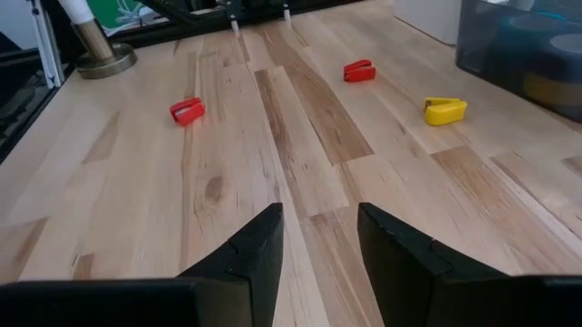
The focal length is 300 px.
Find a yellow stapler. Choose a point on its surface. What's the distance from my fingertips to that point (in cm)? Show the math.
Where the fingertips would meet: at (326, 213), depth ≈ 10.9 cm
Yellow stapler: at (446, 109), depth ≈ 28.9 cm
Forward = object depth - fingertip depth = 28.9 - 10.9 = 18.0 cm
Right of the fingertips ≈ 13.5 cm
Down from the fingertips ≈ -7.2 cm
Distance = sqrt(forward^2 + right^2 + down^2) = sqrt(18.0^2 + 13.5^2 + (-7.2)^2) = 23.6 cm
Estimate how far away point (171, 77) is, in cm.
46.1
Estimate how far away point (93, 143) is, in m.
0.353
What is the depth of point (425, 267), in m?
0.061
